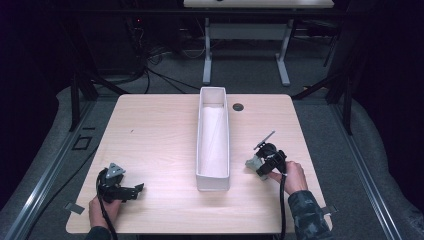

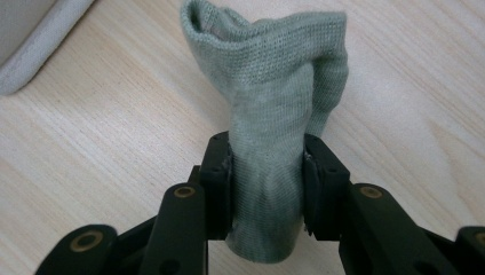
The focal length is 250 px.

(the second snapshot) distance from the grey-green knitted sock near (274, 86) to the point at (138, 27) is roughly 9 centimeters
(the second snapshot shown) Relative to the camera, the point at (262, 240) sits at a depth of 8 centimeters.
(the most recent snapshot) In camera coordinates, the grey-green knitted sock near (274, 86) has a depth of 7 centimeters.
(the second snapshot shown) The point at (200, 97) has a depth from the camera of 12 centimeters.
